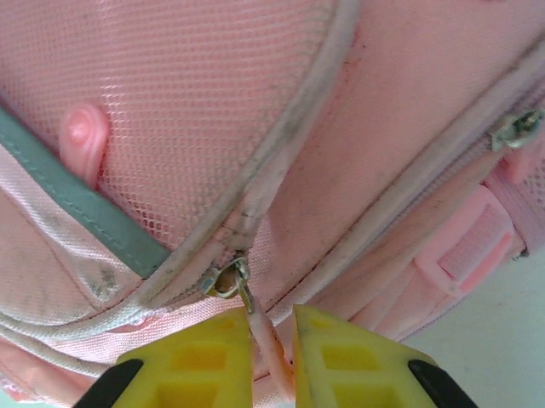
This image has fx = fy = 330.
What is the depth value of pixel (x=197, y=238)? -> I'd say 0.079 m.
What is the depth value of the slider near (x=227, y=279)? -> I'd say 0.084 m.
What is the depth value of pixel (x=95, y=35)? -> I'd say 0.090 m.
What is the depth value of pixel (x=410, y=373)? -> I'd say 0.059 m.
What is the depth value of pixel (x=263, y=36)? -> I'd say 0.076 m.
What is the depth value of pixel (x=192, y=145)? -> I'd say 0.080 m.
